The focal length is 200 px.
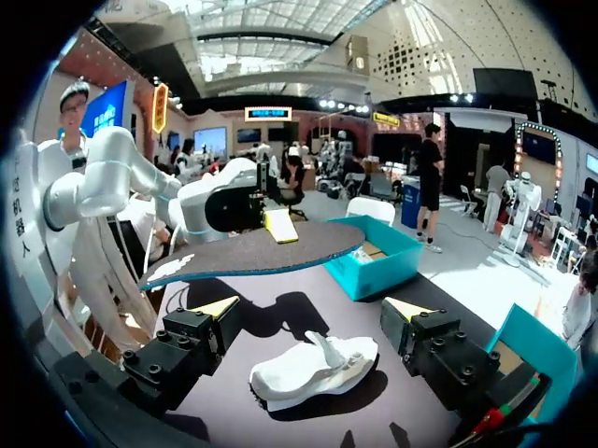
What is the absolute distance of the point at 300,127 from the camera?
6361 mm

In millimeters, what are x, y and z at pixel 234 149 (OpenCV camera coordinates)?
(-2601, -2684, 5893)

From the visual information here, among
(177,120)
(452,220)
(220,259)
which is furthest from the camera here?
(177,120)

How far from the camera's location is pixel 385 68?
4453 mm

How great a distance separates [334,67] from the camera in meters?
4.543

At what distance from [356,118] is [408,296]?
6.768 meters

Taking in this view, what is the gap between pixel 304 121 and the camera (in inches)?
248.34

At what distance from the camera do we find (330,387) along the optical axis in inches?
11.61

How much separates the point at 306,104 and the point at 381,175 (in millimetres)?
4218

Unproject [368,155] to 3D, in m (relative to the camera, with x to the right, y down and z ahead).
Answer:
(1.817, -2.393, 5.873)

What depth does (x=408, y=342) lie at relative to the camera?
73 millimetres

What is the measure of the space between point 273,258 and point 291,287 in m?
0.529

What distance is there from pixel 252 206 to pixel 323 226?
10.2 centimetres

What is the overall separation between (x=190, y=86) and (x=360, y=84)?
5.540m

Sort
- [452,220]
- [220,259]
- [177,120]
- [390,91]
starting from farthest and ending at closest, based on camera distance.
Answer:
1. [390,91]
2. [177,120]
3. [452,220]
4. [220,259]

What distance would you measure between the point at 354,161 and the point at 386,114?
292.2 cm

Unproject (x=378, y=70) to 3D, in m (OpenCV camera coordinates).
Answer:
(2.188, -5.232, 4.624)

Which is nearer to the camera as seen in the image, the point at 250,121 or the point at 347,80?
the point at 347,80

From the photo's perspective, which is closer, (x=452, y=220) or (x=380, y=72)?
(x=452, y=220)

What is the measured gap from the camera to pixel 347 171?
4053 mm

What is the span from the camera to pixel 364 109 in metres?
5.649

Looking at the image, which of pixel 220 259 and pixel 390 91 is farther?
pixel 390 91

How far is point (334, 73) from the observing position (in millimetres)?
4733
